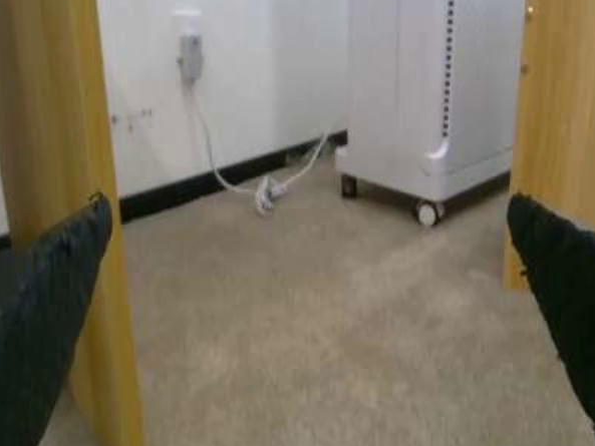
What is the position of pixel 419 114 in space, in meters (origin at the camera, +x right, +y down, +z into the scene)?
(0.263, -0.177, 1.069)

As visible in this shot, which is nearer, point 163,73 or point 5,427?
point 5,427

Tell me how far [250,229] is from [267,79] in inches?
18.28

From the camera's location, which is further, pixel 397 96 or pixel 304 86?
pixel 304 86

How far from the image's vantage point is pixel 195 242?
3.611ft

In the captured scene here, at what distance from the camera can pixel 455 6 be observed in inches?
38.84

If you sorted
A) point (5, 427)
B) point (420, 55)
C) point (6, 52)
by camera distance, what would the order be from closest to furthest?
point (5, 427)
point (6, 52)
point (420, 55)

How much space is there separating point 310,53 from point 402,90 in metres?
0.552

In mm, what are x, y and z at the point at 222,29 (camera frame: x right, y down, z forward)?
(-207, -400, 1330)

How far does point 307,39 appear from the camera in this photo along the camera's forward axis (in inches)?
61.33

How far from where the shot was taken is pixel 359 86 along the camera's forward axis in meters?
1.185

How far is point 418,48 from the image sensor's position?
1039mm

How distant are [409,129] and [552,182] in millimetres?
359

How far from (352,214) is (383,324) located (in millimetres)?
434

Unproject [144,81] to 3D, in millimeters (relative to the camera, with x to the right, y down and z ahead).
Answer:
(-380, -266, 1200)

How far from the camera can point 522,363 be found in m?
0.690

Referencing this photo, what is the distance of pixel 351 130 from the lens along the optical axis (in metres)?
1.231

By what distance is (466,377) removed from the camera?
0.669 m

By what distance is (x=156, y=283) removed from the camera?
93.3 cm

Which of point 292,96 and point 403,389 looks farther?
point 292,96

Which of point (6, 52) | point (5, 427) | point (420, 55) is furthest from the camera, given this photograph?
point (420, 55)

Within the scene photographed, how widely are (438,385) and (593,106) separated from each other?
1.271ft

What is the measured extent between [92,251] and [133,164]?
117.6 centimetres
